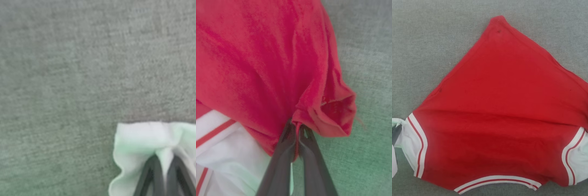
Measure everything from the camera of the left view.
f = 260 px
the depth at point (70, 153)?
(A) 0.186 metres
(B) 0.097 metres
B
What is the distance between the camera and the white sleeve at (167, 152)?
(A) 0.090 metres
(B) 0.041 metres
A
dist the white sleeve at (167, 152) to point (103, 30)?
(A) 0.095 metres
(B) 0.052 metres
B
